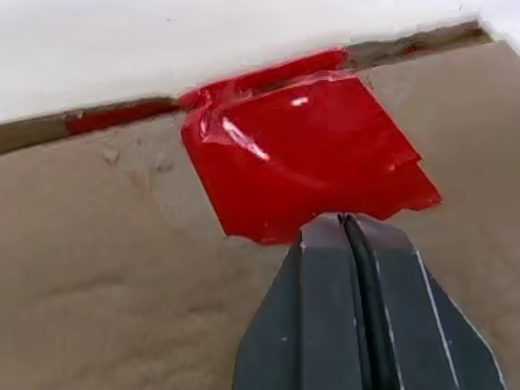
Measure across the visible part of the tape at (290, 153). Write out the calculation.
Real span ≈ 4.7 cm
Edges: (200, 178), (396, 124)
Span in pixels = √((396 − 200)² + (178 − 124)²) = 203 px
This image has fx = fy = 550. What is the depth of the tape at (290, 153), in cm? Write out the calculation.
Depth = focal length × real span ÷ span in pixels = 550 × 4.7 ÷ 203 = 12.7 cm
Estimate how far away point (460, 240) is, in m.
0.109
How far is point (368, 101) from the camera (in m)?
0.130
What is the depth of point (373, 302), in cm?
6.8
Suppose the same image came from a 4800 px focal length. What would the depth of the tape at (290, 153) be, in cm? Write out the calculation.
Depth = focal length × real span ÷ span in pixels = 4800 × 4.7 ÷ 203 = 111.1 cm
